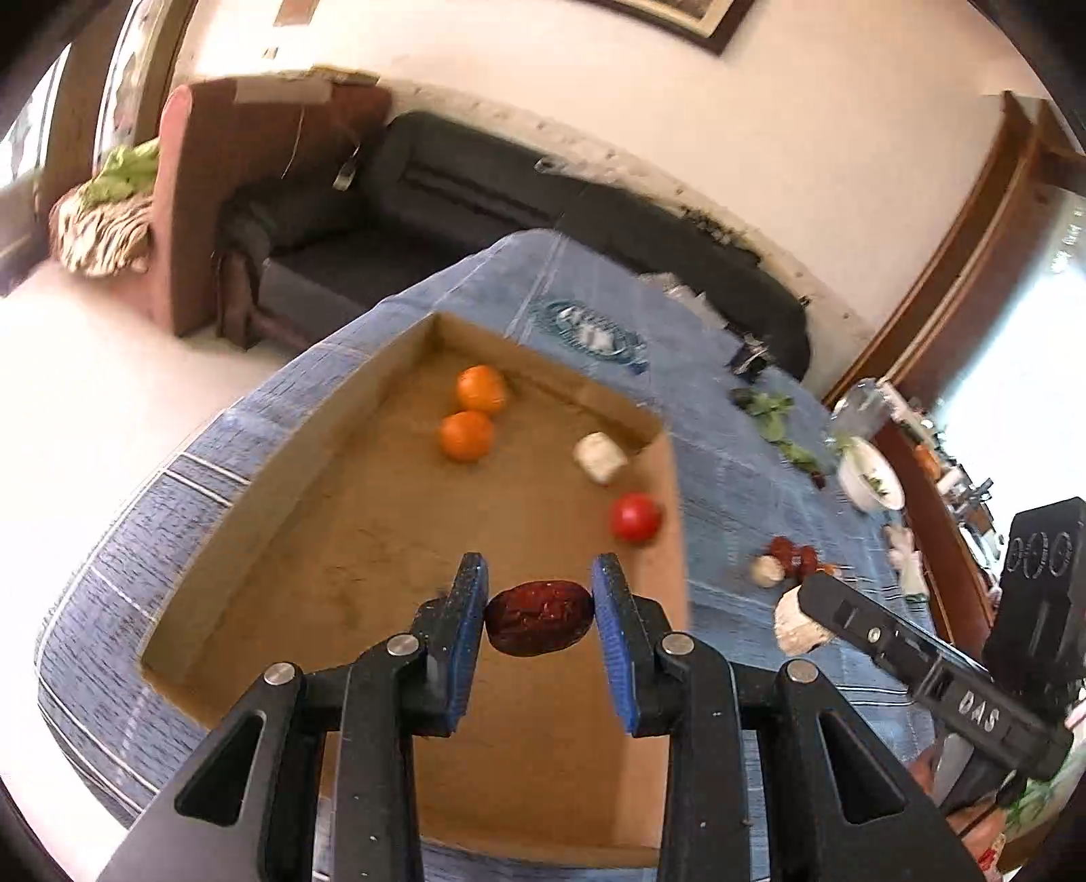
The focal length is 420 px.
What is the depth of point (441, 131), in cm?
117.5
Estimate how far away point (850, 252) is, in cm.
121.7
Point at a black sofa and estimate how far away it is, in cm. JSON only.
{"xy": [475, 203], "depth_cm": 125.9}
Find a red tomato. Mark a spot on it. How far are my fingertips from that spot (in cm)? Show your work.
Where the fingertips would meet: at (539, 564), depth ≈ 13.1 cm
Red tomato: at (634, 516), depth ≈ 25.5 cm
Ahead = object depth - fingertip depth = 25.5 - 13.1 = 12.4 cm
Right of the fingertips ≈ 5.9 cm
Down from the fingertips ≈ 0.4 cm
Straight-line distance = √(ahead² + right² + down²) = √(12.4² + 5.9² + 0.4²) = 13.7 cm
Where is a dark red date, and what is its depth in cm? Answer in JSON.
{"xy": [539, 625], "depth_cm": 10.2}
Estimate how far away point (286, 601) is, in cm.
14.9
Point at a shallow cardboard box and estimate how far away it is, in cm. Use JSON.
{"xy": [325, 543], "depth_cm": 17.7}
